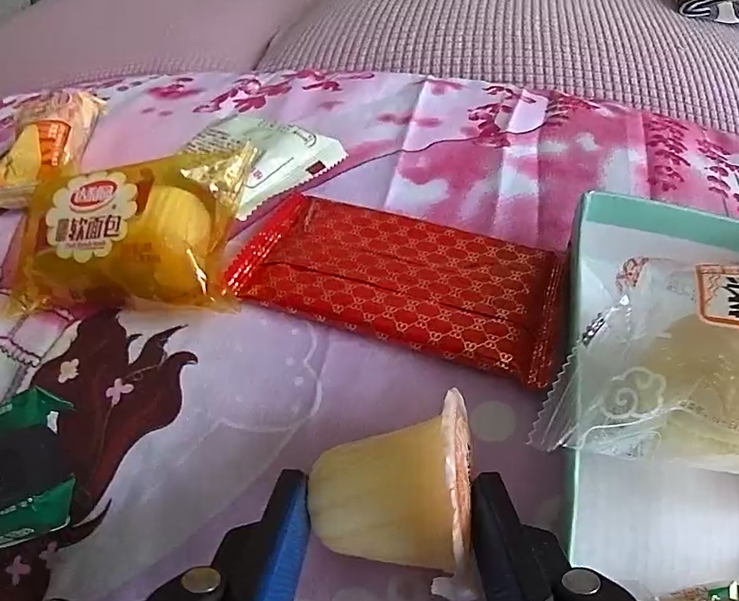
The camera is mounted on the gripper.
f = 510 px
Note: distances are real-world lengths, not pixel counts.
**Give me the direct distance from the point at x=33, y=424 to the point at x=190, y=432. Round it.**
About 2 inches.

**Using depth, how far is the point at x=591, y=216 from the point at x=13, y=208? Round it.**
About 11 inches.

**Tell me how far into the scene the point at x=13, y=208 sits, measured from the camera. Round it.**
About 9 inches.

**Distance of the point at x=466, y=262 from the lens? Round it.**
About 7 inches.

